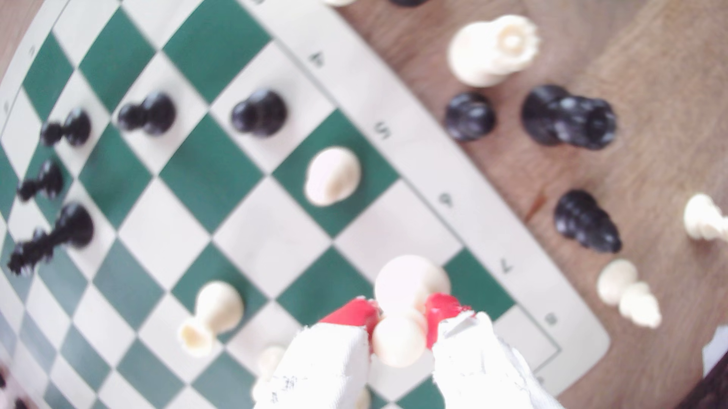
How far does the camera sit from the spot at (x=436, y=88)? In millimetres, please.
Around 169 mm.
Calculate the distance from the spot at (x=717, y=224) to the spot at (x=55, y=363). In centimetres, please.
Roughly 37.8 cm.
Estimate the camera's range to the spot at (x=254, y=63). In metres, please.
The spot at (x=254, y=63) sits about 0.166 m away.
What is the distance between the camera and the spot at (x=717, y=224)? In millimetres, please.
That's 156 mm.
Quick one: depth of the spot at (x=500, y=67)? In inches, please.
Roughly 4.9 in from the viewpoint.
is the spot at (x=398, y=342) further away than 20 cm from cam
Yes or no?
No.
